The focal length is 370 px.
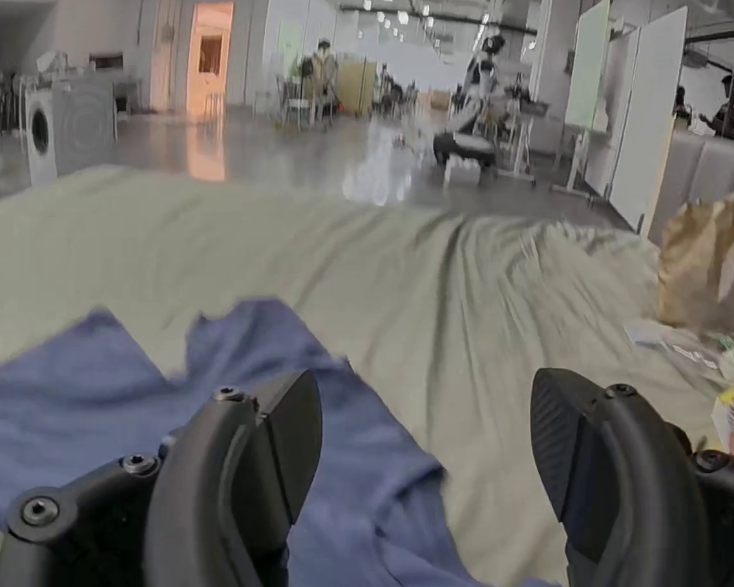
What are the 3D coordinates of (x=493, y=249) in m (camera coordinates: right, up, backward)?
(0.279, 0.093, -0.777)

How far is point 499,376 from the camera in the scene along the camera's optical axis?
0.44 metres

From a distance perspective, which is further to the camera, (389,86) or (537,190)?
(389,86)

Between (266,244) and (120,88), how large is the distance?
24.555ft

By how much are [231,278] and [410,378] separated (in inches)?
13.55

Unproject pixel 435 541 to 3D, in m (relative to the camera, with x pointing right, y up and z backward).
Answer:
(0.047, -0.214, -0.268)

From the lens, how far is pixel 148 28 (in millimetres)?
5049

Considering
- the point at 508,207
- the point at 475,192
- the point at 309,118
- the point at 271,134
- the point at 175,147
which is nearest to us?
the point at 508,207

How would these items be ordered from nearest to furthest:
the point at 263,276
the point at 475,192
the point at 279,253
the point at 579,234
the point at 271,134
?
the point at 263,276 → the point at 279,253 → the point at 579,234 → the point at 475,192 → the point at 271,134

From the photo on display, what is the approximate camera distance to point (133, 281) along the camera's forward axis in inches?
21.77

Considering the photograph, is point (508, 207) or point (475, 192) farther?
point (475, 192)

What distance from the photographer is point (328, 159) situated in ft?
12.50

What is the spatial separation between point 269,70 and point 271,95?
20.70 inches

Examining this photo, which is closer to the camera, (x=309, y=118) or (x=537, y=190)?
(x=537, y=190)

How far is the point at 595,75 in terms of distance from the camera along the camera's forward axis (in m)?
2.70

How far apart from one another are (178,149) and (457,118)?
332.5 centimetres

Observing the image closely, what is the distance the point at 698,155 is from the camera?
24.18 inches

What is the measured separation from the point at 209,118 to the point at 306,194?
6165 millimetres

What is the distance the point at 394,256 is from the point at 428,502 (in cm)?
49.8

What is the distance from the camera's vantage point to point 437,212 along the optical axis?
962 mm

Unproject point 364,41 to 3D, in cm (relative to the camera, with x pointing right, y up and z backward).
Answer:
(-20.8, 489.8, -607.1)

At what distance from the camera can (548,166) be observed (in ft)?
13.82

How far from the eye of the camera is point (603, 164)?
3.01 meters
